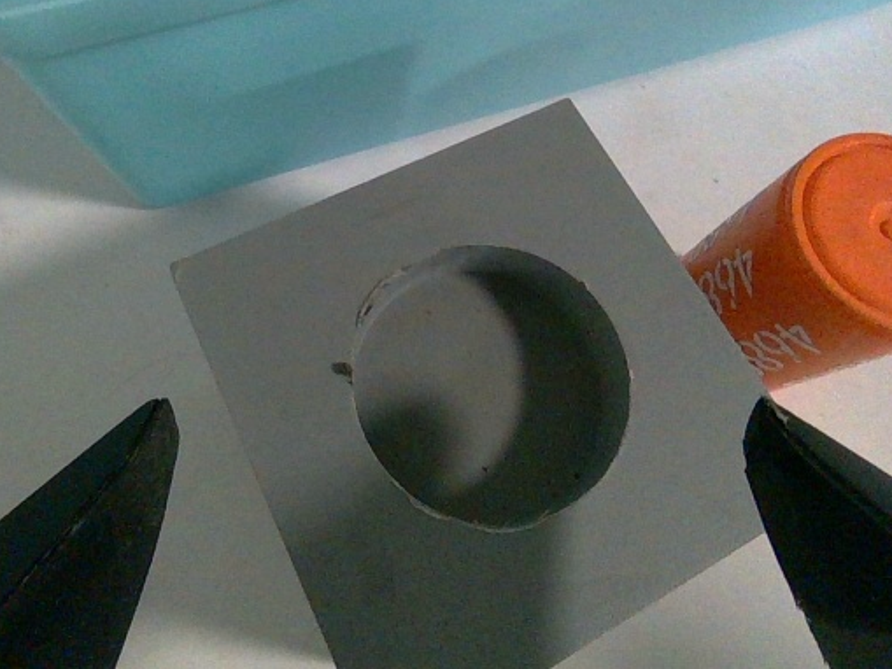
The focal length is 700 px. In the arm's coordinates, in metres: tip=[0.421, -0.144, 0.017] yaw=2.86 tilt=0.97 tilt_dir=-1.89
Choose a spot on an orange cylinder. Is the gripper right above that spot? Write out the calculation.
Orange cylinder: at (833, 258)
Spot straight below the gripper: (421, 443)
Offset right in the image: about 0.081 m
Offset up in the image: about 0.035 m
Image right, in the arm's axes = (cos(yaw), sin(yaw)) = (cos(2.86), sin(2.86)) = (-0.961, 0.278)
Image up, in the arm's axes = (-sin(yaw), cos(yaw)) = (-0.278, -0.961)
Move = offset right * image right + offset up * image up = 0.081 * (-0.961, 0.278) + 0.035 * (-0.278, -0.961) = (-0.088, -0.011) m
New position = tip + move = (0.421, -0.144) + (-0.088, -0.011) = (0.333, -0.155) m
Length of the move = sqrt((-0.088)^2 + (-0.011)^2) = 0.089 m
Lined up (within 0.02 m)? 0.089 >= 0.02, so no
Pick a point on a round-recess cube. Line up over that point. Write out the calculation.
Round-recess cube: at (594, 239)
Spot straight below the gripper: (421, 443)
Offset right in the image: about 0.033 m
Offset up in the image: about 0.038 m
Image right, in the arm's axes = (cos(yaw), sin(yaw)) = (cos(2.86), sin(2.86)) = (-0.961, 0.278)
Image up, in the arm's axes = (-sin(yaw), cos(yaw)) = (-0.278, -0.961)
Move = offset right * image right + offset up * image up = 0.033 * (-0.961, 0.278) + 0.038 * (-0.278, -0.961) = (-0.042, -0.027) m
New position = tip + move = (0.421, -0.144) + (-0.042, -0.027) = (0.379, -0.171) m
Length of the move = sqrt((-0.042)^2 + (-0.027)^2) = 0.050 m
Lined up already (within 0.02 m)? 0.050 >= 0.02, so no
